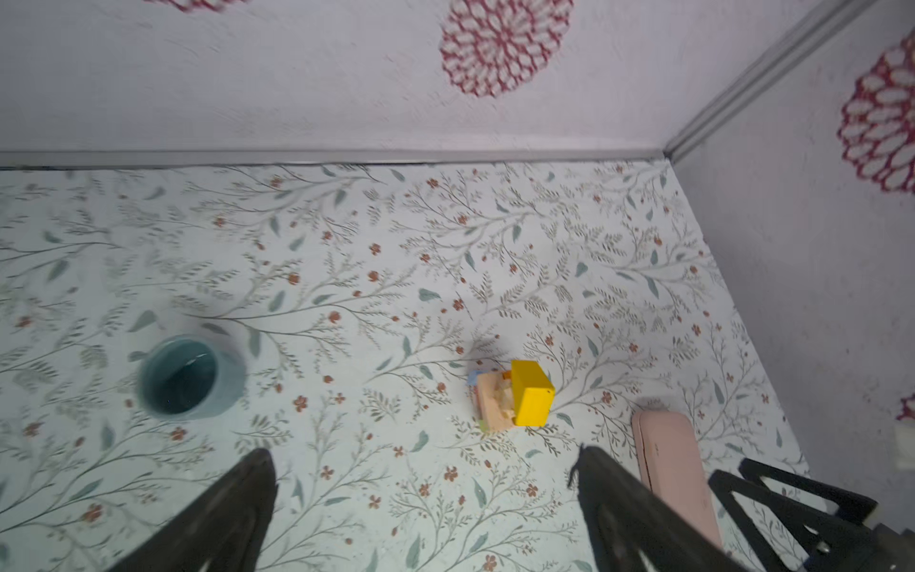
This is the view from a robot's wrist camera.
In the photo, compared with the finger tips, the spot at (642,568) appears lower.
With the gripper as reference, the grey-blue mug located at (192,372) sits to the left.
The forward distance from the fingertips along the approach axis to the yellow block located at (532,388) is 15.8 cm.
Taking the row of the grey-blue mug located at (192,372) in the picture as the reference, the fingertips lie below it.
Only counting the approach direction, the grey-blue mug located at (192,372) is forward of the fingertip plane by 23.0 cm.
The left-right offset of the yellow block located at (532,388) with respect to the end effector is 9.4 cm to the right.
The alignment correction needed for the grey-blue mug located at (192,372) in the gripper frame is 27.0 cm to the left and 16.4 cm down.
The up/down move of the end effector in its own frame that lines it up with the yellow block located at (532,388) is 12.3 cm down.
